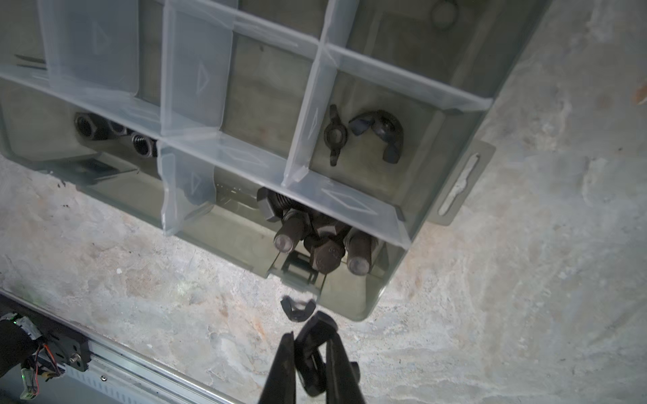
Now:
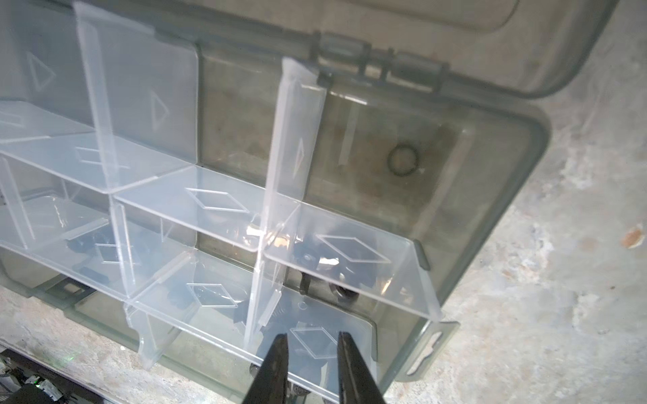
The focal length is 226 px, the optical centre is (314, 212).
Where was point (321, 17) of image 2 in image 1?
out of view
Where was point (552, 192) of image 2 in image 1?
[577, 47]
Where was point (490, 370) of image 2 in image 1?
[501, 254]
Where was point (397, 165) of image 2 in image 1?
[438, 18]
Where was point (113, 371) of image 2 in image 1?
[104, 302]
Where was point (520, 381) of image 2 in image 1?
[528, 264]
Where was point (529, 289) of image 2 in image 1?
[546, 158]
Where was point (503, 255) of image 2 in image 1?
[526, 121]
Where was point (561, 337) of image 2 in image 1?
[570, 209]
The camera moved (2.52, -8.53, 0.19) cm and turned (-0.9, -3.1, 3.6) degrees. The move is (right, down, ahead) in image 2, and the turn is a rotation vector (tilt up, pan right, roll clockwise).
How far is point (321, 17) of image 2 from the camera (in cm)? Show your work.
Match in image 1: out of view, so can't triangulate
Depth by eye ~ 10.9 cm
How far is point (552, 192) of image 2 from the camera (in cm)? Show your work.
Match in image 1: (577, 47)
Lens distortion: small, but non-square pixels can throw off triangulation
Depth by eye ~ 11.2 cm
